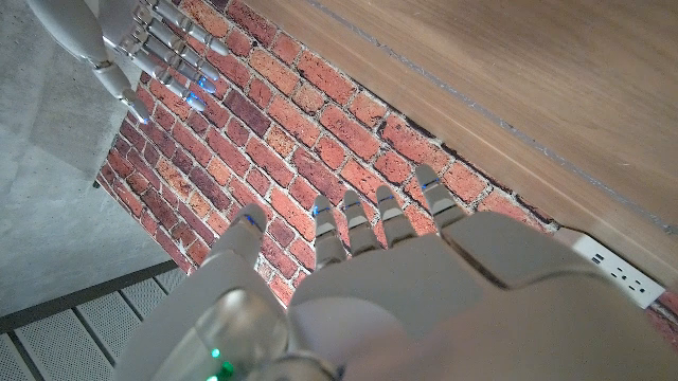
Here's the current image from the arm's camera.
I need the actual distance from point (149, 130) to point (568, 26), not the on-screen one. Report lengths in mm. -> 1071 mm
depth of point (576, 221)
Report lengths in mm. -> 411 mm
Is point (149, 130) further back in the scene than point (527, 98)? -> yes
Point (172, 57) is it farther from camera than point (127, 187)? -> no
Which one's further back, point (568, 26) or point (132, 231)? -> point (132, 231)
